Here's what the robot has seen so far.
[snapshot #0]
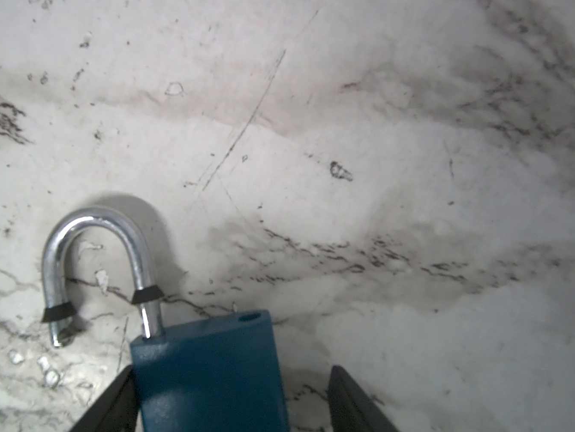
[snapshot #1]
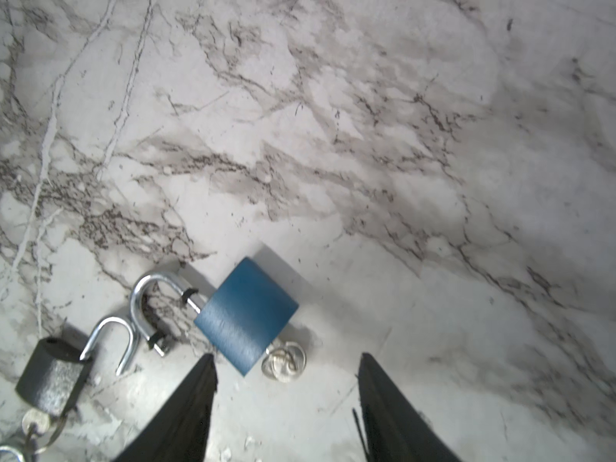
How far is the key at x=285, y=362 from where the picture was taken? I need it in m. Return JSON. {"estimate_m": 0.146}
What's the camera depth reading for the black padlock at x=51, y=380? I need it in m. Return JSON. {"estimate_m": 0.136}
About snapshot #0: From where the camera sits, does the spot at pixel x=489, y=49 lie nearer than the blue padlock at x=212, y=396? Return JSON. {"estimate": false}
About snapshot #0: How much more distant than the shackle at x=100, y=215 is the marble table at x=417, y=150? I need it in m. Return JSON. {"estimate_m": 0.023}
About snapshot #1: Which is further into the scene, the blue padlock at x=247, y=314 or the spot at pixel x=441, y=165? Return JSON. {"estimate": "spot at pixel x=441, y=165"}
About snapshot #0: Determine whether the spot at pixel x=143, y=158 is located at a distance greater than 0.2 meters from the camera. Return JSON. {"estimate": false}
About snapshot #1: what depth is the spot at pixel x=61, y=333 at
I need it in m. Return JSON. {"estimate_m": 0.150}
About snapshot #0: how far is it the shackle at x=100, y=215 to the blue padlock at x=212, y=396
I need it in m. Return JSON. {"estimate_m": 0.064}
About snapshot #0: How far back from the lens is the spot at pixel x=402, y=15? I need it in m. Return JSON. {"estimate_m": 0.112}
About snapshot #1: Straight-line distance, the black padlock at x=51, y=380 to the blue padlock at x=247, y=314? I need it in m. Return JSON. {"estimate_m": 0.118}
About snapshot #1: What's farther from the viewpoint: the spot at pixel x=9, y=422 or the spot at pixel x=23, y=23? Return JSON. {"estimate": "spot at pixel x=23, y=23"}
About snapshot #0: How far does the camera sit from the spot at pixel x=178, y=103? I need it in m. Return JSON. {"estimate_m": 0.097}
